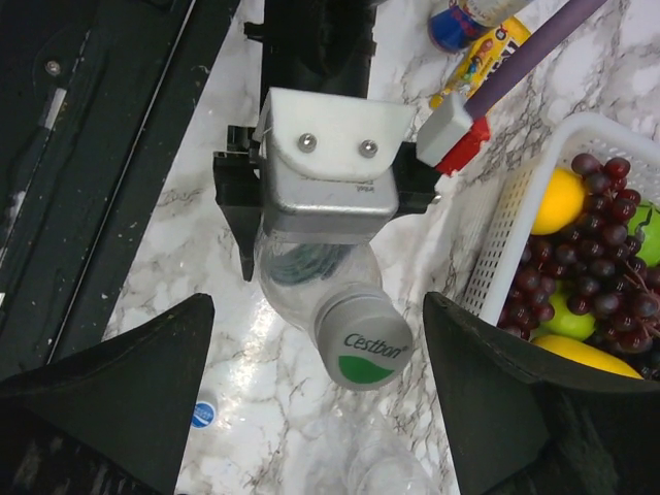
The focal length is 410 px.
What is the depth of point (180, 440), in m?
0.12
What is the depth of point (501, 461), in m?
0.08
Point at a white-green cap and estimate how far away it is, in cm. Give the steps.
Position in the image: (363, 334)
Endpoints: (336, 293), (387, 382)
Apparent span = √((387 − 336)² + (382 − 293)²) = 103 px
Real span ≈ 3.5 cm
Depth = focal length × real span / apparent span = 410 × 3.5 / 103 = 13.9 cm
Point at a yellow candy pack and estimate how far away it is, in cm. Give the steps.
Position in the image: (489, 52)
Endpoints: (434, 107), (519, 22)
Apparent span = √((519 − 434)² + (107 − 22)²) = 120 px
Real span ≈ 12.8 cm
Depth = focal length × real span / apparent span = 410 × 12.8 / 120 = 43.7 cm
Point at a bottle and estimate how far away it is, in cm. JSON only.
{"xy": [322, 288], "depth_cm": 15.9}
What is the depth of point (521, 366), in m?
0.08
